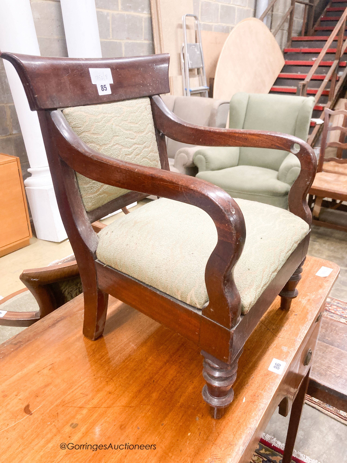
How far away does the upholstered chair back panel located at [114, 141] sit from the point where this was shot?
48.4 in

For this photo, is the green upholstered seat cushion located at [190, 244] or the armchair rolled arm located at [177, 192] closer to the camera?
the armchair rolled arm

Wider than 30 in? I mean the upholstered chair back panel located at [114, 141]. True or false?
false

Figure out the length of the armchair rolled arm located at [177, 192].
20.8 in

